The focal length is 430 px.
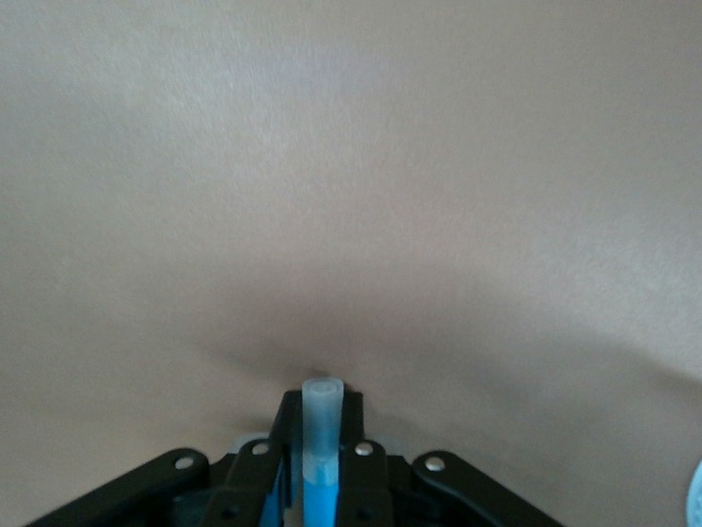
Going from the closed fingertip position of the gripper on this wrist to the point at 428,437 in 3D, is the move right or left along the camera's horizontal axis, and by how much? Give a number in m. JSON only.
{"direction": "right", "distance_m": 0.040}

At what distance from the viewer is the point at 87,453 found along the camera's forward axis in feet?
0.519

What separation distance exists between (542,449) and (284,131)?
0.155 meters

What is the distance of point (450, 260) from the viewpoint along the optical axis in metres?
0.155

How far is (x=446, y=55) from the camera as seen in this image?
0.147 m

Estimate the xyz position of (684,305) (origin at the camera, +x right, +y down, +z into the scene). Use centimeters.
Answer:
(12.7, 1.6, 16.1)

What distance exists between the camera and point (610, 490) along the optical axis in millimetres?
168

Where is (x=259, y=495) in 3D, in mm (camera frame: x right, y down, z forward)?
(-21, 51, 93)

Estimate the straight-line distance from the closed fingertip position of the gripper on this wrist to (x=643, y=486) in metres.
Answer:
0.130

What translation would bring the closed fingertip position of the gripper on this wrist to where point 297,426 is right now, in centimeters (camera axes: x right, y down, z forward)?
(-0.8, -0.5, -2.0)

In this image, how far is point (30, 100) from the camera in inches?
5.65

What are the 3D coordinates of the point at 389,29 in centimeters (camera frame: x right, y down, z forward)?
(1.2, -8.1, 14.5)

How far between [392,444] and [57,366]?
12.8cm

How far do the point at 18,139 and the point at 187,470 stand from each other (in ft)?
0.413

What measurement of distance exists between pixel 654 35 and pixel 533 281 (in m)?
0.096

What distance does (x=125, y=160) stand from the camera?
0.147 meters

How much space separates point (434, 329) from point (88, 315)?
0.415 feet

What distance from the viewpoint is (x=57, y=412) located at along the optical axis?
15.6 centimetres

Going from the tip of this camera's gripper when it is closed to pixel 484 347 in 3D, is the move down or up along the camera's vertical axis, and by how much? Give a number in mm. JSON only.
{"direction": "up", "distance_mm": 29}

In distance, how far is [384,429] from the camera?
162mm

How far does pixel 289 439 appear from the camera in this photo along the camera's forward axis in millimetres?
128

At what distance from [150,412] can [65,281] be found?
5.7 cm
